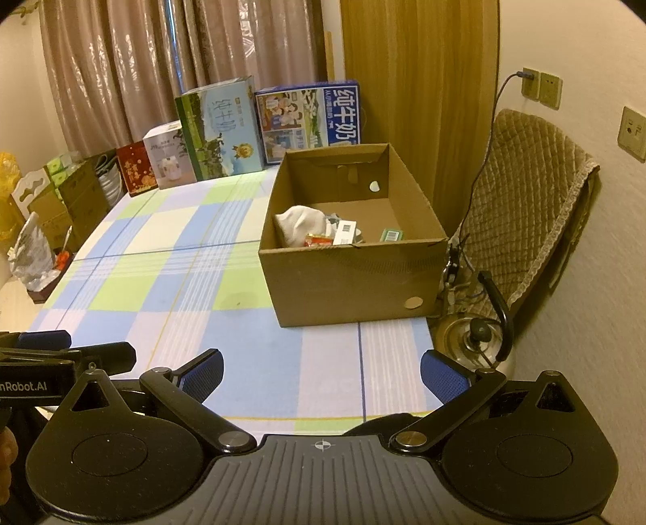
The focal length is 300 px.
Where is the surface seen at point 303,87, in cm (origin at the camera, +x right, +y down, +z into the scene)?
(-5.0, -50.3, 67.7)

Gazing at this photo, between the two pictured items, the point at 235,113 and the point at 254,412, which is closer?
the point at 254,412

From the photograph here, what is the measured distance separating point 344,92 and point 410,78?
9.28 inches

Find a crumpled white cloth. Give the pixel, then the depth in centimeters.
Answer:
(299,224), 42.9 centimeters

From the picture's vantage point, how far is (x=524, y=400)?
0.063 meters

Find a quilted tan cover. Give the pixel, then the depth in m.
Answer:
(529,210), 0.628 m

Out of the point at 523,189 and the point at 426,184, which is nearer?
the point at 523,189

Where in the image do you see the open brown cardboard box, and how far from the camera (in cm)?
(355, 283), 35.4 cm

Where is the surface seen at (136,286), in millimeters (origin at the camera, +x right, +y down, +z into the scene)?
(-361, 13, 510)

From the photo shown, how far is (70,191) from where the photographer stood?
1.037m

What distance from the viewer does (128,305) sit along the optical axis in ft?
1.538

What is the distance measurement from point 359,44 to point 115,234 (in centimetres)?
84.8

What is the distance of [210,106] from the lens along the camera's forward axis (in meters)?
0.662

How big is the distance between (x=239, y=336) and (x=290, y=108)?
621mm

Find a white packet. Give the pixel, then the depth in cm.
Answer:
(345, 232), 43.9 cm

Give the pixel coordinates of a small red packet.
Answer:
(319,240)

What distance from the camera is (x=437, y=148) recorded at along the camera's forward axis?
890 millimetres

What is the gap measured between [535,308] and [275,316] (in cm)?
77.1

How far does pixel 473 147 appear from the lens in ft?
2.896

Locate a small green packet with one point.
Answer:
[393,234]

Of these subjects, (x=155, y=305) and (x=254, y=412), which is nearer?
(x=254, y=412)

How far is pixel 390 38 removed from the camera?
641 mm

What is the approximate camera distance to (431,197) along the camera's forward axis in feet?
3.346
